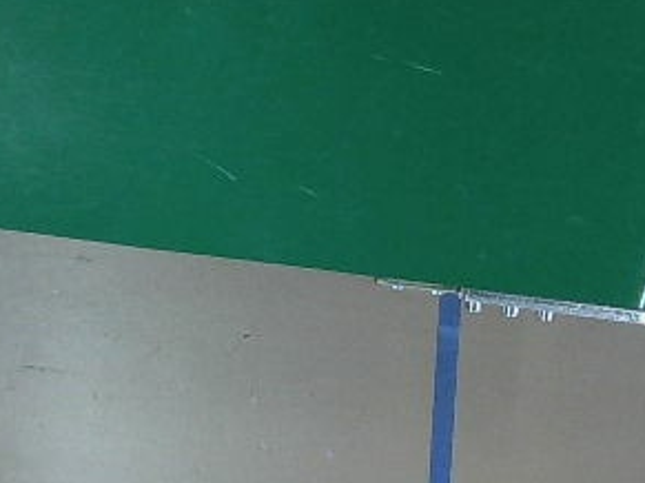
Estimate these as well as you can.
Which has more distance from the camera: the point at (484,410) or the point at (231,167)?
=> the point at (484,410)
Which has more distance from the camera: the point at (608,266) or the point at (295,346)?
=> the point at (295,346)
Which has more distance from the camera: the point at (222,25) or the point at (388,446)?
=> the point at (388,446)
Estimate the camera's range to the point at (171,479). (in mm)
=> 480 millimetres
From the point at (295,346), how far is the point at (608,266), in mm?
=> 152 millimetres
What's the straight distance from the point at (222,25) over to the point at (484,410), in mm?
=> 211 millimetres
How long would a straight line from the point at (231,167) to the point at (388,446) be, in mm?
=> 161 millimetres
